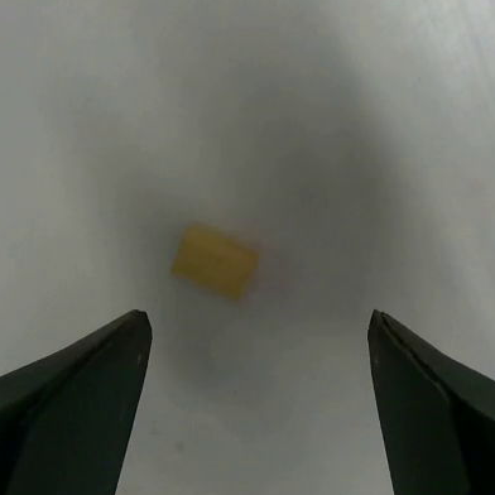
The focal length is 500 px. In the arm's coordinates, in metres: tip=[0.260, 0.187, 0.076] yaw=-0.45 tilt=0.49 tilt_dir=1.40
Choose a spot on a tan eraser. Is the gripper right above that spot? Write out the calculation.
Tan eraser: pixel (212, 259)
Going straight down, the gripper lands at: (286, 244)
Offset right in the image ≈ -0.028 m
Offset up in the image ≈ -0.004 m
Image right, in the arm's axes = (cos(yaw), sin(yaw)) = (cos(-0.45), sin(-0.45)) = (0.900, -0.435)
Image up, in the arm's axes = (-sin(yaw), cos(yaw)) = (0.435, 0.900)
Move = offset right × image right + offset up × image up = -0.028 × (0.900, -0.435) + (-0.004) × (0.435, 0.900) = (-0.027, 0.009) m
New position = tip + move = (0.260, 0.187) + (-0.027, 0.009) = (0.233, 0.196) m
Length of the move = √((-0.027)² + 0.009²) = 0.028 m
Lined up (within 0.02 m)? 0.028 ≥ 0.02, so no
